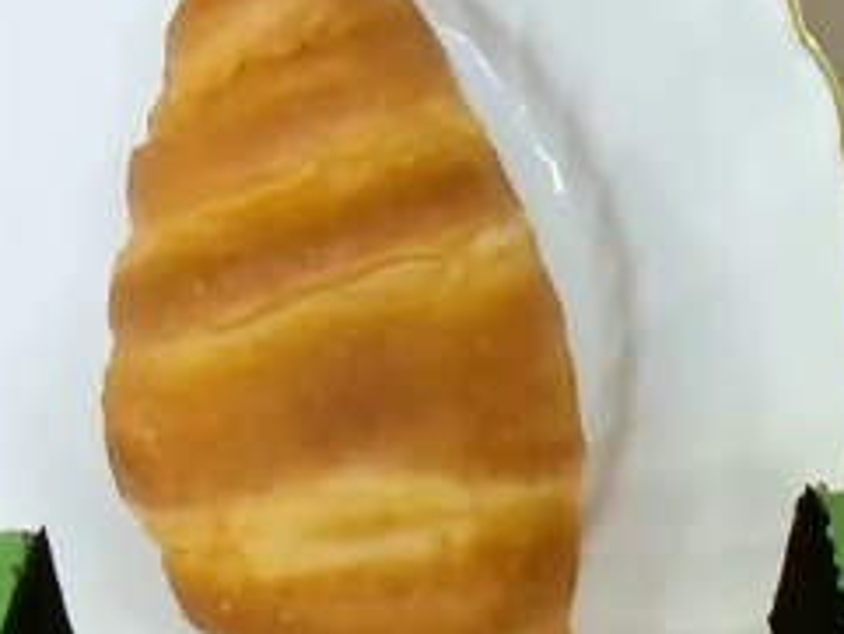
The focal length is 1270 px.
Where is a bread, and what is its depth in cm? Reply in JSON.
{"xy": [341, 397], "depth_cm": 16.0}
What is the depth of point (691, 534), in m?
0.20
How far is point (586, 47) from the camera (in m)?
0.19
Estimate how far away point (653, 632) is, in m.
0.20
